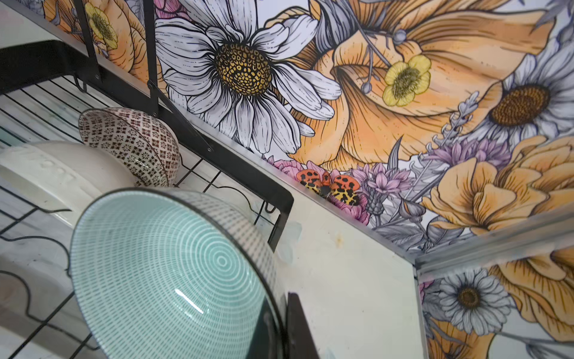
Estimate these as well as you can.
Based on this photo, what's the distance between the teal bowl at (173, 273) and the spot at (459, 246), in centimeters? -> 55.5 centimeters
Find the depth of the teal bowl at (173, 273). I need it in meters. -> 0.128 meters
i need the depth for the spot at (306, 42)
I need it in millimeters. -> 290 millimeters
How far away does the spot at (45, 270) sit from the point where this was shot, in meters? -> 0.212 meters
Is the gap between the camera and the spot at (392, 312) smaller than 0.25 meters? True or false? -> false
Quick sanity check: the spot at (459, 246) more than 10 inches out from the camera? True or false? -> true
